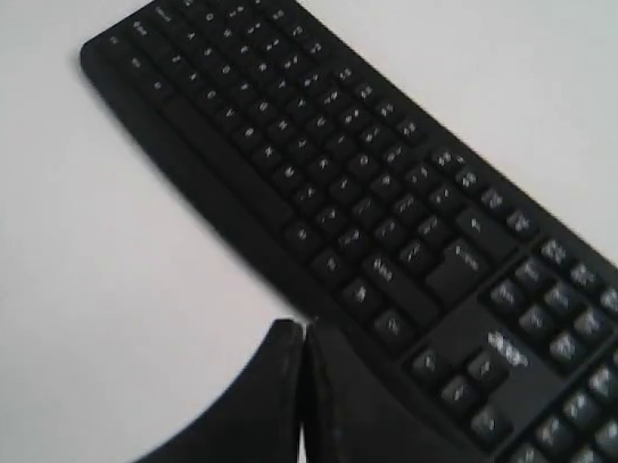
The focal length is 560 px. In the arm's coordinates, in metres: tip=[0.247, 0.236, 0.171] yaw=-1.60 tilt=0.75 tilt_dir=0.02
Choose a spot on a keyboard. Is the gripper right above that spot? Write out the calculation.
Keyboard: at (508, 335)
Going straight down, the gripper lands at: (306, 432)
Gap right in the image ≈ 0.104 m
Gap up in the image ≈ 0.049 m
Image right, in the arm's axes = (cos(yaw), sin(yaw)) = (cos(-1.60), sin(-1.60)) = (-0.029, -1.000)
Image up, in the arm's axes = (-sin(yaw), cos(yaw)) = (1.000, -0.029)
Move = gap right · image right + gap up · image up = 0.104 · (-0.029, -1.000) + 0.049 · (1.000, -0.029) = (0.046, -0.105) m
Target = tip + move = (0.247, 0.236) + (0.046, -0.105) = (0.293, 0.131) m
Length of the move = √(0.046² + (-0.105)²) = 0.115 m
Lined up (within 0.02 m)? 0.115 ≥ 0.02, so no
